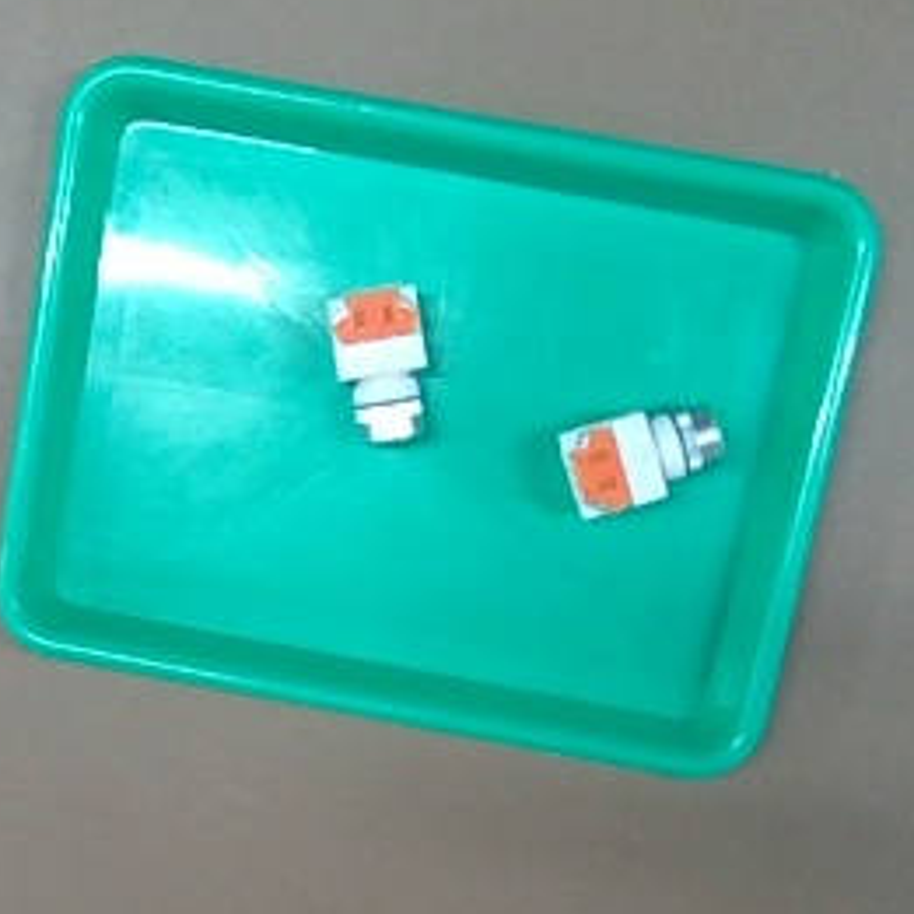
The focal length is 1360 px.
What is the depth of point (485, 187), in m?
0.57
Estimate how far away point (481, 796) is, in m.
0.62
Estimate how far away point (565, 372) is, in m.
0.58
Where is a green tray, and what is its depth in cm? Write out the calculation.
Location: (176, 513)
Edge pixels: (30, 350), (824, 489)
Apparent size = √((824 - 30)² + (489 - 350)²) = 806 px
Real size ≈ 33.8 cm
Distance from the camera = focal length · real size / apparent size = 1360 · 33.8 / 806 = 57.0 cm
